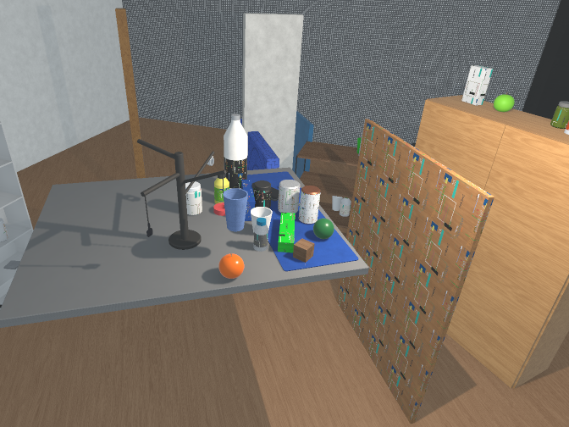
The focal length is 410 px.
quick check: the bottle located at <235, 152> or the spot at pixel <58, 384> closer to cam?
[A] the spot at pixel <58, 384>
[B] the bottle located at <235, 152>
B
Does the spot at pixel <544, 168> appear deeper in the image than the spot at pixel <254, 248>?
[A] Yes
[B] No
A
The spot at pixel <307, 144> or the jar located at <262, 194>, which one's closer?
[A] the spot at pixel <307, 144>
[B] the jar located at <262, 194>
B
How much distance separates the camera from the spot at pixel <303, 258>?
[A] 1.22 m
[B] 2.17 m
A
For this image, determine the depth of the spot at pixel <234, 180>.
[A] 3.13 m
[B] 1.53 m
B
